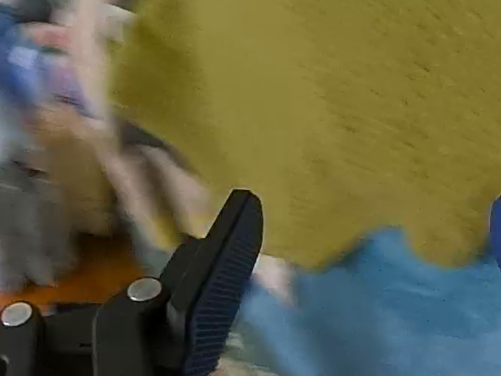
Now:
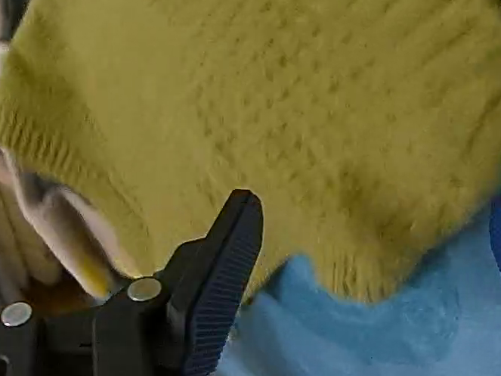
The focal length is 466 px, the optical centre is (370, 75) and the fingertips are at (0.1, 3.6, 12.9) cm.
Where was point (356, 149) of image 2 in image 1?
[470, 142]
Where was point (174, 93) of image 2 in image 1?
[306, 80]
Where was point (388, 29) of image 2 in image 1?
out of view
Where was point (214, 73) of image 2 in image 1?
[353, 69]
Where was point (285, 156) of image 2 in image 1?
[408, 143]
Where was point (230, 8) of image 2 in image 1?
[379, 19]
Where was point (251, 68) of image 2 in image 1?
[390, 69]
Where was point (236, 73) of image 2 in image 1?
[374, 71]
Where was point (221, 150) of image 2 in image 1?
[343, 133]
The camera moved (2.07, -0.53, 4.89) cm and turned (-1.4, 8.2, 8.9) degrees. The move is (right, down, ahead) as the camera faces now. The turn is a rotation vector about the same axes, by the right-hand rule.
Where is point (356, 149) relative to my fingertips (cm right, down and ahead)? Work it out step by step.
Match in image 1: (470, 142)
Lens distortion: small
With the camera's turn undone = (470, 142) rotated by (1.4, -8.2, -8.9) degrees = (410, 118)
Shift in x = 410 - 356 = 54 px
Pixels from centre = 410 - 370 = 40 px
Depth = (focal length * move right - pixels from centre * move ahead) / shift = (466 * 2.07 - 40 * 4.89) / 54 = (964.62 - 195.6) / 54 = 769.02 / 54 = 14.2 cm
Right of the camera = (x - centre x) * depth / focal length = (356 - 370) * 14.2 / 466 = -0.4 cm
Down from the camera = (y - centre y) * depth / focal length = (149 - 75) * 14.2 / 466 = 2.3 cm
Offset = (right, down, depth) - fingertips = (-0.4, 2.3, 14.2) - (0.1, 3.6, 12.9) = (-0.5, -1.3, 1.3) cm
Would closing now pinch that exact spot? no
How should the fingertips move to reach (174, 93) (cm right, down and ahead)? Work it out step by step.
Match in image 1: (306, 80)
Lens distortion: too large to triangulate
Depth by eye: about 20.5 cm
Right of the camera: about -9.2 cm
Down from the camera: about 0.9 cm
Offset = (right, down, depth) - fingertips = (-9.2, 0.9, 20.5) - (0.1, 3.6, 12.9) = (-9.3, -2.7, 7.6) cm
Would closing now pinch that exact spot? no
